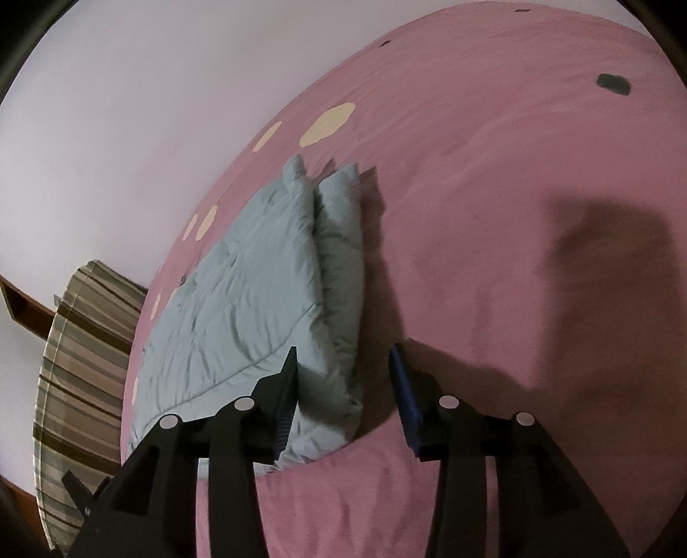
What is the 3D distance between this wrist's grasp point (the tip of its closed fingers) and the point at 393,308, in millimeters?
35

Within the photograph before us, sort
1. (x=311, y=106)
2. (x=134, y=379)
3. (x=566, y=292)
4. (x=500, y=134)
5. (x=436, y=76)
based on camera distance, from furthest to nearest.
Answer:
(x=134, y=379) > (x=311, y=106) > (x=436, y=76) > (x=500, y=134) > (x=566, y=292)

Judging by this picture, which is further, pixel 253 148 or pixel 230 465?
pixel 253 148

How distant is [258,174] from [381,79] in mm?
269

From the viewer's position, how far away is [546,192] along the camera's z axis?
102 millimetres

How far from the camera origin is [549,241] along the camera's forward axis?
0.309ft

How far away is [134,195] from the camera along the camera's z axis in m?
0.697

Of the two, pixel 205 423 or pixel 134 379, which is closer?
pixel 205 423

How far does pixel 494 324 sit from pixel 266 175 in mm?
396

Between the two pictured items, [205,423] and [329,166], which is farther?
[329,166]

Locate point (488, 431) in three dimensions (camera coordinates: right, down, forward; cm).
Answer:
(4.3, 4.5, 6.3)

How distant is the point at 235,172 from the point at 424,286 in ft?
2.035

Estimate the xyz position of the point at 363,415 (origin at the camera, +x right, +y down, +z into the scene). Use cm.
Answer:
(0.8, 6.8, 12.3)

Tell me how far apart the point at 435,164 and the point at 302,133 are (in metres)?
0.297

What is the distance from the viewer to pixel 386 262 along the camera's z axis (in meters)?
0.156

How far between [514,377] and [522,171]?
114 millimetres

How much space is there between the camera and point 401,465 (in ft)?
0.324

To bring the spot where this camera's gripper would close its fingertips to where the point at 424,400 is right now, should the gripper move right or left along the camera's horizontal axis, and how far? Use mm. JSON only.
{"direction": "right", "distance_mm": 25}

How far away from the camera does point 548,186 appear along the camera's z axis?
0.102 m

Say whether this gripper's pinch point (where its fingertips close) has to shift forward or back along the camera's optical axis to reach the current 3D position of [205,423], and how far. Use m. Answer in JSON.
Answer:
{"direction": "back", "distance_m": 0.062}

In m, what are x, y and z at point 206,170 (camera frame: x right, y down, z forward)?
(-0.474, -0.384, 0.703)

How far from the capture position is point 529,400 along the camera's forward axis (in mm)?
77

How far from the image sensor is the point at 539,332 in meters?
0.085

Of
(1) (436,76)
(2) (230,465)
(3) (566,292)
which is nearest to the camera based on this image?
(2) (230,465)

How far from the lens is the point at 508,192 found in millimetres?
118

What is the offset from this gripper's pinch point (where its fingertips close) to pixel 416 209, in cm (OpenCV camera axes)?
(4.3, -8.6, 2.8)

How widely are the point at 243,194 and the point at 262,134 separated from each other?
11.76 inches
